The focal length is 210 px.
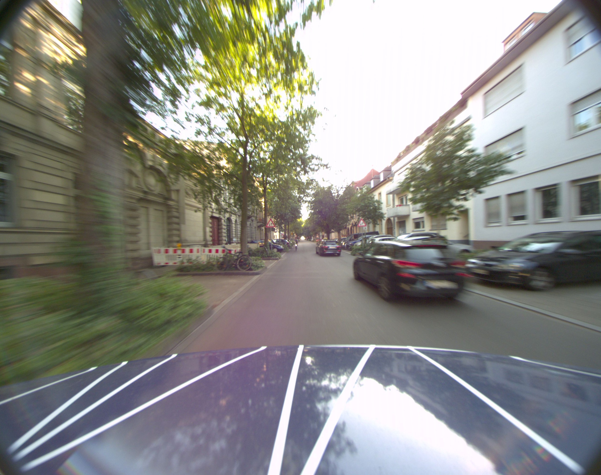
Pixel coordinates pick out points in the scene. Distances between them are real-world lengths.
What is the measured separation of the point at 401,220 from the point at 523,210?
13.2 metres

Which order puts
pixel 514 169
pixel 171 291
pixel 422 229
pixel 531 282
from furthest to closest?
pixel 422 229 > pixel 514 169 > pixel 531 282 > pixel 171 291

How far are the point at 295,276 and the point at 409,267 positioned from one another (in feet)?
18.9

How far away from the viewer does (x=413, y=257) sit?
14.1ft

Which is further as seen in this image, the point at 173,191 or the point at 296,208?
the point at 296,208

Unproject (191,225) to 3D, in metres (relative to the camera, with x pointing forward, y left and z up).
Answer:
(16.05, 8.36, 1.11)

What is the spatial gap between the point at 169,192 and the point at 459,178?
1551cm

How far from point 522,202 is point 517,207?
0.35 metres

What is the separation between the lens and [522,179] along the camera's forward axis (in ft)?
35.4

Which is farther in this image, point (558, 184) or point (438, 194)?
point (558, 184)

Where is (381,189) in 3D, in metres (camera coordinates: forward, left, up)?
(29.60, -11.22, 7.09)

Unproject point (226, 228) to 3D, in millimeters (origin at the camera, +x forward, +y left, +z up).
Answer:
(23121, 8263, 1260)

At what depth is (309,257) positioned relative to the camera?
735 inches

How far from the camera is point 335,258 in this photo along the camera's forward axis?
16.7m

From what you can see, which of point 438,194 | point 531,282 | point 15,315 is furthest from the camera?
point 438,194

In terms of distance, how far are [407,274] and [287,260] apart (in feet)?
43.5

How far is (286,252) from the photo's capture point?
25.5 meters

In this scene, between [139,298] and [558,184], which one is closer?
[139,298]

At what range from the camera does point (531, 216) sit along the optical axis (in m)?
10.5

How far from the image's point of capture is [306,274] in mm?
9823

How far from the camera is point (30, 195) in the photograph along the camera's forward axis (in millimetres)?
6583

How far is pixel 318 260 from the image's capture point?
15643 mm

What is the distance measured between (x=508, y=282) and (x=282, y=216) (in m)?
24.1
